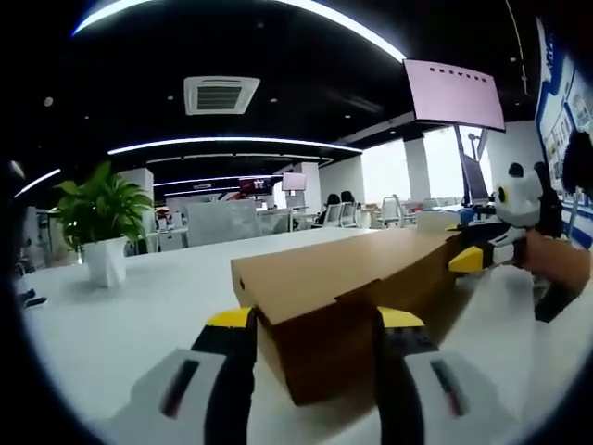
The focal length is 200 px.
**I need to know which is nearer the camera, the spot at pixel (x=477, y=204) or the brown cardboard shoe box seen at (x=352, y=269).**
the brown cardboard shoe box seen at (x=352, y=269)

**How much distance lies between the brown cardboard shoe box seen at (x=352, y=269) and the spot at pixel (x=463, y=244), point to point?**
234 mm

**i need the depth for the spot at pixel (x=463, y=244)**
245 mm

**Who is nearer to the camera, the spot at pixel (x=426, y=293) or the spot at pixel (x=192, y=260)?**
the spot at pixel (x=426, y=293)

